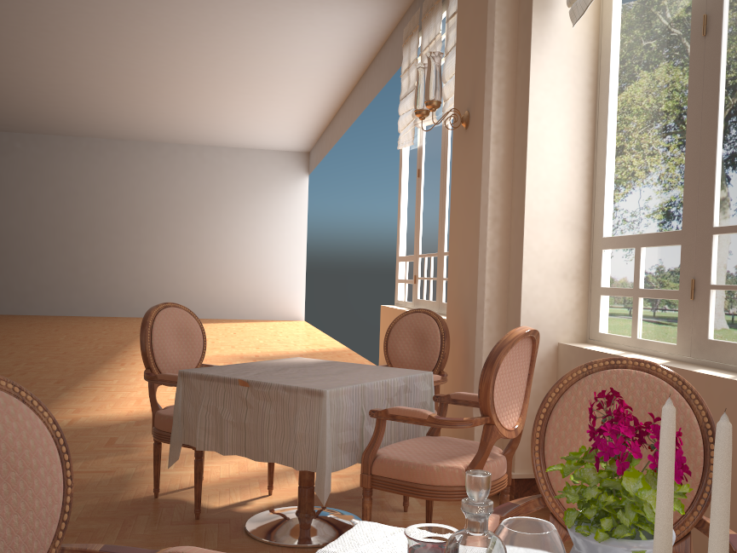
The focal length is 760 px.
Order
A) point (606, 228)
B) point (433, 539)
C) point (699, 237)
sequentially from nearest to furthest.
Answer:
point (433, 539)
point (699, 237)
point (606, 228)

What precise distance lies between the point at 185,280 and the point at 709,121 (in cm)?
1575

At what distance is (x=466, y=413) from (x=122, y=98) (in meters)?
11.0

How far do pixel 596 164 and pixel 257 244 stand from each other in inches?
577

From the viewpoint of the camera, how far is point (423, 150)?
7019 millimetres

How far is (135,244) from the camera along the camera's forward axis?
17.3 metres

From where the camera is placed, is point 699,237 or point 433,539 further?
point 699,237

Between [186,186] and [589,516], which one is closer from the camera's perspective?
[589,516]

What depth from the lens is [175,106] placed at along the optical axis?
13.6m

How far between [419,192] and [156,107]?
8245mm

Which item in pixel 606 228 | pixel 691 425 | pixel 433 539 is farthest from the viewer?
pixel 606 228

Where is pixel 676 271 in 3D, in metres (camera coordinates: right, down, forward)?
(1.23, -0.02, 2.98)

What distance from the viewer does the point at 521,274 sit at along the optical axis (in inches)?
143

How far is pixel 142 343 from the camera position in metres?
3.60

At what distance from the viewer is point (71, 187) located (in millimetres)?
17092

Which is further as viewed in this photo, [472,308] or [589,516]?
[472,308]

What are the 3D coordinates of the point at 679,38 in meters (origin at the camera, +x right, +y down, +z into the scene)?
(1.25, -0.95, 3.04)

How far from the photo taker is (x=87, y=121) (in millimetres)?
15285

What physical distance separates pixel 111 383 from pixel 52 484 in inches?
250

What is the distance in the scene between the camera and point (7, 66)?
37.2ft

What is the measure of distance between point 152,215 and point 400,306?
36.6ft

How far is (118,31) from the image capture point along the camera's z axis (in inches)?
373

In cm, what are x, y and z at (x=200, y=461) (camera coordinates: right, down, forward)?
(-73, 81, 330)
